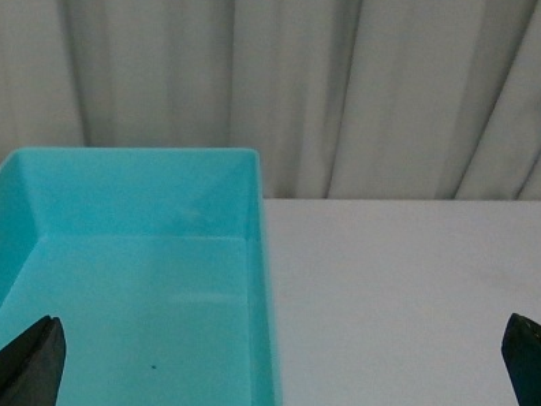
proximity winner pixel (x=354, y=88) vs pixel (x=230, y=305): pixel (x=230, y=305)
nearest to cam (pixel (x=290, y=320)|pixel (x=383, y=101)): pixel (x=290, y=320)
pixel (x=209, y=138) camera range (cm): 58.4
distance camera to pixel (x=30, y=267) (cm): 51.2
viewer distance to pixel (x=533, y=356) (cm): 9.5
